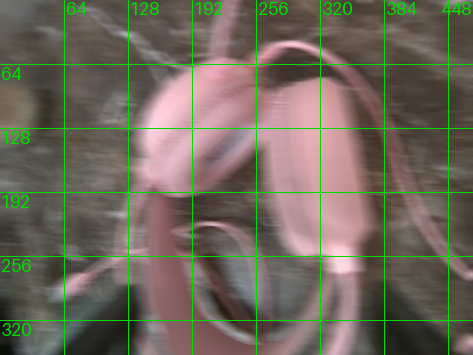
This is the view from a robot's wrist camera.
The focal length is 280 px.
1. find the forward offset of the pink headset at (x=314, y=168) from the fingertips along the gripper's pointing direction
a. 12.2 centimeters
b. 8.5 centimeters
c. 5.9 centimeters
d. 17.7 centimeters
c
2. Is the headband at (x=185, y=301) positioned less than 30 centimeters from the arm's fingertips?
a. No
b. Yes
b
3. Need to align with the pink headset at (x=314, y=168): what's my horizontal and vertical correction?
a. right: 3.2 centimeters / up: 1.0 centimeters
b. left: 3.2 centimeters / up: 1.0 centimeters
a
